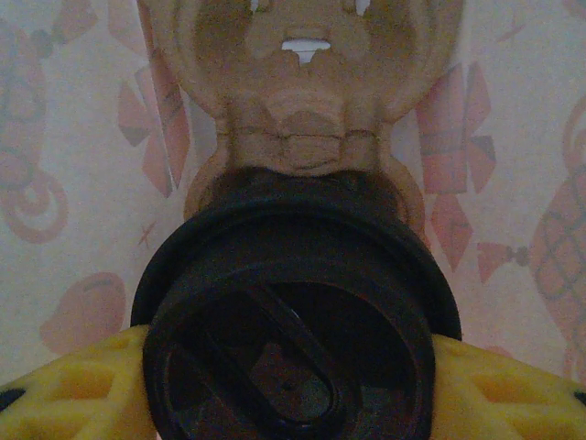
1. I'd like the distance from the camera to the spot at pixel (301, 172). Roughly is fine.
The camera is 4 inches from the spot at pixel (301, 172).
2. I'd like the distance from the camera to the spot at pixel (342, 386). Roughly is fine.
The camera is 3 inches from the spot at pixel (342, 386).
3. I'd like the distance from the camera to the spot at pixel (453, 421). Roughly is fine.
The camera is 3 inches from the spot at pixel (453, 421).
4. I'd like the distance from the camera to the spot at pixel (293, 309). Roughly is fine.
The camera is 3 inches from the spot at pixel (293, 309).
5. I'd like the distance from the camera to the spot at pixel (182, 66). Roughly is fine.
The camera is 4 inches from the spot at pixel (182, 66).
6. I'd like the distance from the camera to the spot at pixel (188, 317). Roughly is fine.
The camera is 3 inches from the spot at pixel (188, 317).
